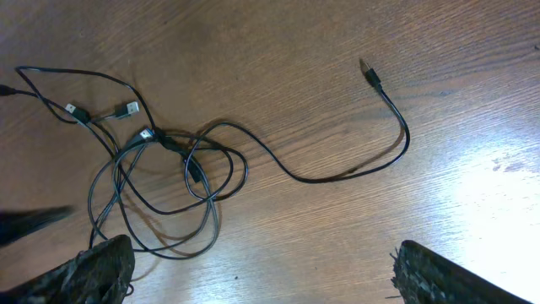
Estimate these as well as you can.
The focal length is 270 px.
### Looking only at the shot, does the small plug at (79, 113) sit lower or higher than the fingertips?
higher

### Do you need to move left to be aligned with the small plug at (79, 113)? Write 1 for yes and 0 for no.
1

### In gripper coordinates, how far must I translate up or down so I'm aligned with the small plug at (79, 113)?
down 1.2 inches

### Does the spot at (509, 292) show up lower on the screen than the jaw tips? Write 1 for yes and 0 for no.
1

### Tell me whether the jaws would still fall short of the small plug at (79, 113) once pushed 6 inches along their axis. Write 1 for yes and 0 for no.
1

